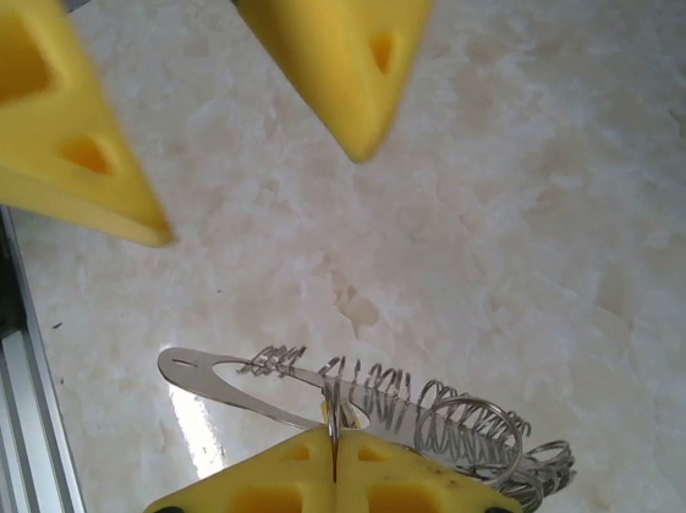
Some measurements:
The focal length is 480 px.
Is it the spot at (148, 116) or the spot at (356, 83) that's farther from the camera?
the spot at (148, 116)
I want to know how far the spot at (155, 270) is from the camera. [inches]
about 17.7 inches
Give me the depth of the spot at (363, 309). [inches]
about 15.7 inches
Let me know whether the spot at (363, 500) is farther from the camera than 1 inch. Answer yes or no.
yes
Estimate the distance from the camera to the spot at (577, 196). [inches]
about 15.8 inches
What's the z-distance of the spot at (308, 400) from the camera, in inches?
about 15.1 inches
